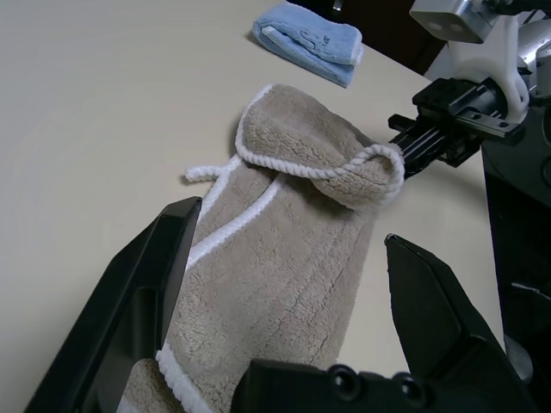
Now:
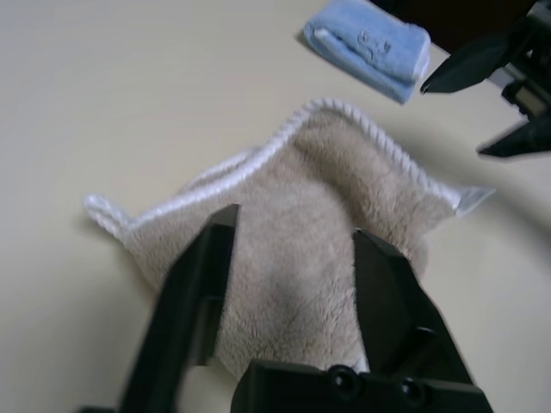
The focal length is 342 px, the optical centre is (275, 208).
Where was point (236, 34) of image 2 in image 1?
[194, 34]
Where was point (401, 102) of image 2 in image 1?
[344, 86]
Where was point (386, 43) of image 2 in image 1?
[325, 37]
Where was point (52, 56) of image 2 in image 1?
[30, 49]
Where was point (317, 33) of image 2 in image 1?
[264, 30]
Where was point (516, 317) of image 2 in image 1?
[458, 237]
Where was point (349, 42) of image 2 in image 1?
[294, 36]
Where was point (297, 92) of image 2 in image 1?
[253, 78]
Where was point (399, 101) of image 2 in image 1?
[342, 85]
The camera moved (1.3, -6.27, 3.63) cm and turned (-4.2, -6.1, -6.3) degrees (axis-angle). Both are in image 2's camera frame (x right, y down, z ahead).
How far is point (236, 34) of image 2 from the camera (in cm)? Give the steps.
In image 1: (194, 34)
Lens distortion: small
With the camera's turn undone = (194, 34) rotated by (4.2, 6.1, 6.3) degrees = (250, -2)
Disparity in y = -2 - 34 = -36 px
Pixels from centre = -2 - 208 = -210 px
Depth = (focal length · move down - pixels from centre · move ahead) / disparity = (342 · (-6.27) - (-210) · 3.63) / (-36) = (-2144.34 - (-762.3)) / (-36) = -1382.04 / (-36) = 38.4 cm
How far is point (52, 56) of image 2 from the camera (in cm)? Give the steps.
In image 1: (30, 49)
Lens distortion: small
With the camera's turn undone = (30, 49) rotated by (4.2, 6.1, 6.3) degrees = (92, 5)
Disparity in y = 5 - 56 = -51 px
Pixels from centre = 5 - 208 = -203 px
Depth = (focal length · move down - pixels from centre · move ahead) / disparity = (342 · (-6.27) - (-203) · 3.63) / (-51) = (-2144.34 - (-736.89)) / (-51) = -1407.45 / (-51) = 27.6 cm
